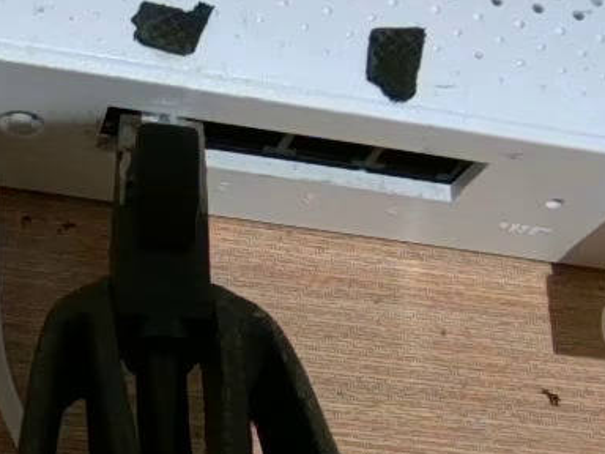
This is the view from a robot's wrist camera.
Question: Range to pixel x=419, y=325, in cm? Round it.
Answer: 17cm

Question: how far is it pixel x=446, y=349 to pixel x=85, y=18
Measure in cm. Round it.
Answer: 8cm

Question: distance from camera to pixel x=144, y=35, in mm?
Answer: 133mm

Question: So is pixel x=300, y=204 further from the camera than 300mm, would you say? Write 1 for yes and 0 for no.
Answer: 0

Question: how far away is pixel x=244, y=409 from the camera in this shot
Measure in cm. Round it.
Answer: 11cm

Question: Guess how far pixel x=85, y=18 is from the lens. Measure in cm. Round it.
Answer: 13cm

